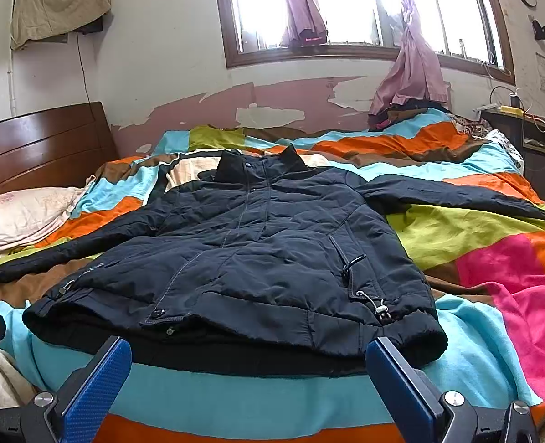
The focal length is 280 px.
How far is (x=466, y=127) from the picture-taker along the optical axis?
1.120 metres

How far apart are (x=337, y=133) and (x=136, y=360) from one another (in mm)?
1205

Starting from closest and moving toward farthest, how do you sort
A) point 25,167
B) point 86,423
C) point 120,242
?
1. point 86,423
2. point 120,242
3. point 25,167

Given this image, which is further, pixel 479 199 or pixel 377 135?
pixel 377 135

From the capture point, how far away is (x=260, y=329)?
0.216 m

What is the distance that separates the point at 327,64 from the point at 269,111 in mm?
433

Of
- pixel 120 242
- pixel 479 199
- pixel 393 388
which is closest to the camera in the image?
pixel 393 388

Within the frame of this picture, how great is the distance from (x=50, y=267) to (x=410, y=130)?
140.1cm

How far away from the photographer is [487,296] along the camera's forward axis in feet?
0.919

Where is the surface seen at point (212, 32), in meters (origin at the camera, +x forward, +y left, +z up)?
(1.329, 0.313, 1.119)

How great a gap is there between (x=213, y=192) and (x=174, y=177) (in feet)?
0.787

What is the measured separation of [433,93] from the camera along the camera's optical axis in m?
1.204

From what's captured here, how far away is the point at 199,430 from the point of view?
0.585 ft

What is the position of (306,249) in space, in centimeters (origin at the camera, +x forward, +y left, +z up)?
(35.2, -4.4, -3.4)

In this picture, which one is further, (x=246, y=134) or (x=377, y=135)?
(x=246, y=134)

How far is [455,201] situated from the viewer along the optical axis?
1.480 feet

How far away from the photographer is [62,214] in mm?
782

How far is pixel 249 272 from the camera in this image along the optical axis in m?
0.287

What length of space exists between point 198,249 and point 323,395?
28.5cm

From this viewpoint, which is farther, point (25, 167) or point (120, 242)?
point (25, 167)

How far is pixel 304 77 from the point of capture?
1.390 meters

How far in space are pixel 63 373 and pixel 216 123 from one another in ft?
5.038

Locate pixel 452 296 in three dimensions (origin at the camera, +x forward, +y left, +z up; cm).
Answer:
(26.0, -20.5, -7.6)
